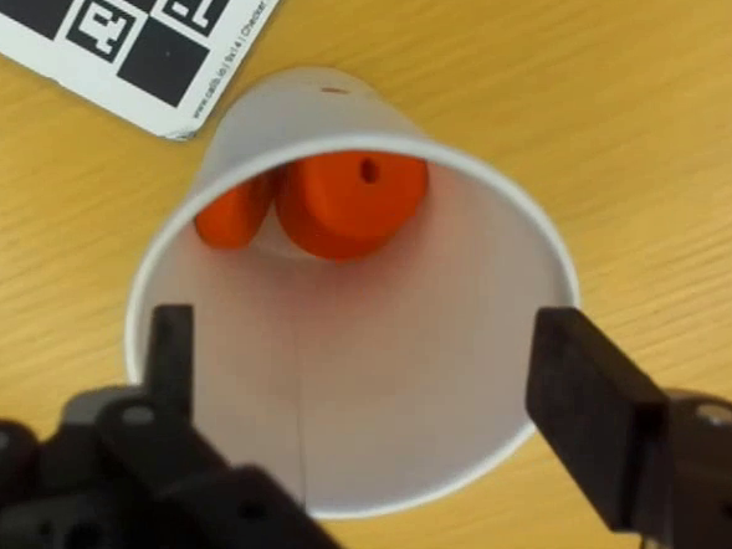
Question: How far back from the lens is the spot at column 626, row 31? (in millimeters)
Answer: 278 mm.

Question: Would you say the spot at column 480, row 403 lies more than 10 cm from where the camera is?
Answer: Yes.

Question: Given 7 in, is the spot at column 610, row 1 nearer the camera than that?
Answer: No.

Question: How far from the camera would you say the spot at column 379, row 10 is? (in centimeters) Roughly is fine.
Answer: 26 cm.

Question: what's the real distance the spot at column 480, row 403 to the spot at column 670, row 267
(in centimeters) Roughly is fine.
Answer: 13 cm.

